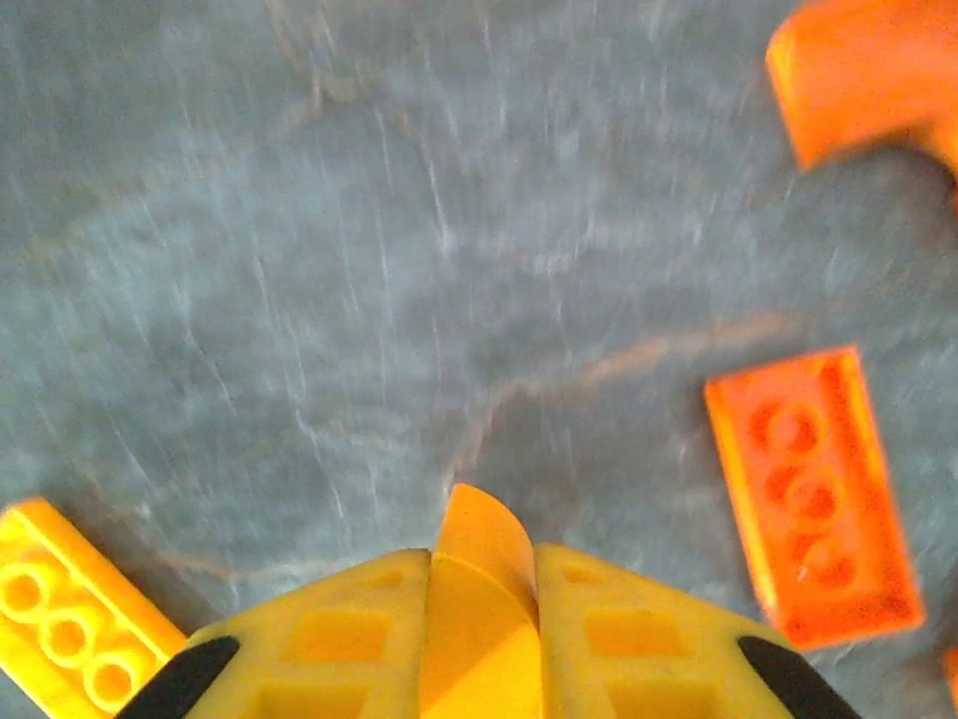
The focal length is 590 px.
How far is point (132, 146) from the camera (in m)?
0.158
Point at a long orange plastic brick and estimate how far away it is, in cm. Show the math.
Location: (800, 448)
Edges: (778, 364), (849, 641)
Apparent span = sqrt((849 - 778)**2 + (641 - 364)**2) = 286 px
Actual span ~ 6.5 cm
Distance = focal length * actual span / apparent span = 590 * 6.5 / 286 = 13.4 cm
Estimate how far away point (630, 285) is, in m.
0.149
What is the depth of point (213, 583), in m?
0.155
